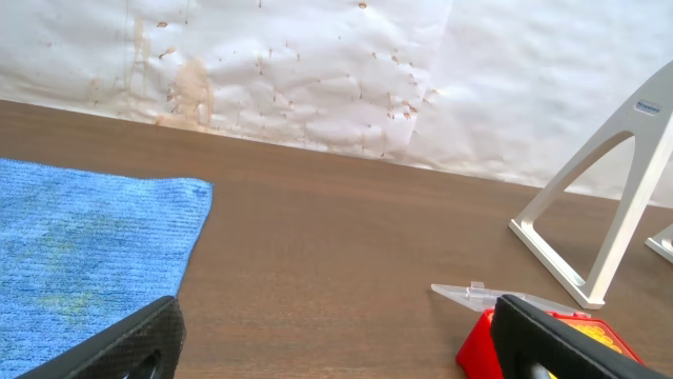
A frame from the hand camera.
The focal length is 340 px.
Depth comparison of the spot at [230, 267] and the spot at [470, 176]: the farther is the spot at [470, 176].
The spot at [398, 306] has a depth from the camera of 34.1 cm.
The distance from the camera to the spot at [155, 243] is 33.5 cm.
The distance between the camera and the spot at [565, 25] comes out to 58.9 cm.
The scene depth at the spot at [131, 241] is 33.1 cm.
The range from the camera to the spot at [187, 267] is 32.3 cm.
